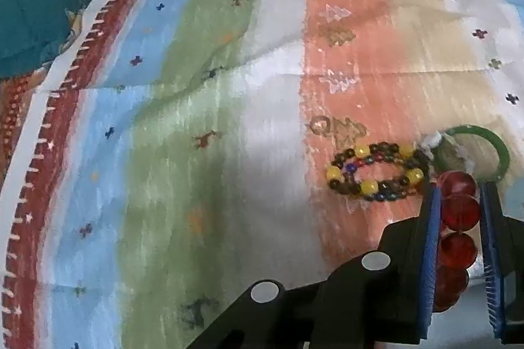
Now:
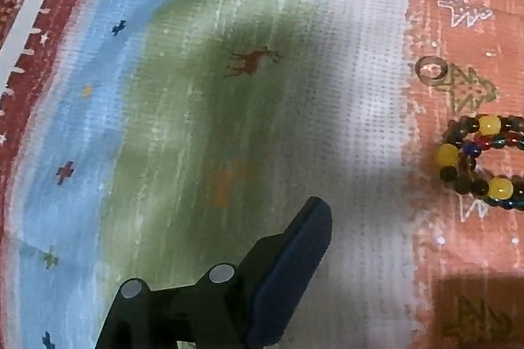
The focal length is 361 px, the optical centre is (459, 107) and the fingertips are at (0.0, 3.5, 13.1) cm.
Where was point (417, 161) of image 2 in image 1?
[315, 181]
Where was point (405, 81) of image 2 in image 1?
[303, 135]
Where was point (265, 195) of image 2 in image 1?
[224, 222]
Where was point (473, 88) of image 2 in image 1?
[349, 130]
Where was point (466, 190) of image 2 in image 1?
[347, 192]
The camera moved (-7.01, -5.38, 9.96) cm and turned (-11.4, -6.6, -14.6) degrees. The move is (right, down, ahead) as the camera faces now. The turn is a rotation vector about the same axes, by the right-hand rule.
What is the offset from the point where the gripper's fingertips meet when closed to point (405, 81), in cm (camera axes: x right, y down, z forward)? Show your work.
Same point in image 1: (303, 135)
Lens distortion: too large to triangulate
Estimated depth ≈ 22.7 cm
Right of the camera = (x - centre x) × depth / focal length = (405 - 459) × 22.7 / 361 = -3.4 cm
Down from the camera = (y - centre y) × depth / focal length = (81 - 107) × 22.7 / 361 = -1.6 cm
Offset = (right, down, depth) - fingertips = (-3.4, -1.6, 22.7) - (0.0, 3.5, 13.1) = (-3.4, -5.1, 9.6) cm
Between the fingers? no
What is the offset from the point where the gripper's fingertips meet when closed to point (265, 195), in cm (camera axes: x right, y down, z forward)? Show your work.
Same point in image 1: (224, 222)
Lens distortion: noticeable, but triangulation still works here
With the camera's turn undone = (224, 222) rotated by (11.4, 6.6, 14.6) degrees = (274, 91)
Shift in y = 91 - 195 = -104 px
Pixels from centre = 91 - 107 = -16 px
Depth = (focal length × move down - pixels from centre × move ahead) / shift = (361 × (-5.38) - (-16) × 9.96) / (-104) = (-1942.18 - (-159.36)) / (-104) = -1782.82 / (-104) = 17.1 cm
Right of the camera ≈ -10.5 cm
Down from the camera ≈ 4.8 cm
Offset = (right, down, depth) - fingertips = (-10.5, 4.8, 17.1) - (0.0, 3.5, 13.1) = (-10.5, 1.3, 4.0) cm
Between the fingers? no
